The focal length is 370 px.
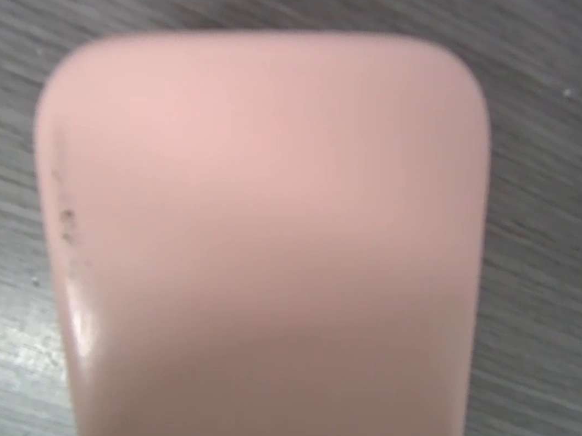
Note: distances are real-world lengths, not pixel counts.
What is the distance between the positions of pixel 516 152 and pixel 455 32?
0.028 metres

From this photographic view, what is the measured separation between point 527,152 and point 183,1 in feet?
0.262

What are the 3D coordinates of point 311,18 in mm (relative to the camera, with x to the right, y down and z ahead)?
(4, -37, 77)

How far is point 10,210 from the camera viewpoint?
0.080 m

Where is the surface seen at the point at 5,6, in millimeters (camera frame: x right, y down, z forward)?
(-55, -38, 74)

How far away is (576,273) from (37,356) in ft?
0.434

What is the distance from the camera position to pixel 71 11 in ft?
0.244

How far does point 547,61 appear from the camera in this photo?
0.267 feet

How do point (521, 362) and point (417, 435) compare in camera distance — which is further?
point (521, 362)

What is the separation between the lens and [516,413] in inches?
3.80

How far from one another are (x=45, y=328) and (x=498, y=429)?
0.387 ft

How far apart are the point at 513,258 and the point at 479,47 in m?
0.046

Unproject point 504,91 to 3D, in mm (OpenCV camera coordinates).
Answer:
(47, -26, 82)

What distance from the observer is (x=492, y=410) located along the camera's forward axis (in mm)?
96

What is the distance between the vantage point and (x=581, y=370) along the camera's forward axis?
95 millimetres

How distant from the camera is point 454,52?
8.0 centimetres

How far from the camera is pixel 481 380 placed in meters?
0.094

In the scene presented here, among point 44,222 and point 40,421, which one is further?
point 40,421

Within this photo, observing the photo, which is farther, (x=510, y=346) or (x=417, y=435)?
(x=510, y=346)

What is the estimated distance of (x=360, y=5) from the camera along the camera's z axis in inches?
3.04

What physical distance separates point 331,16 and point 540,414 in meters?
0.107
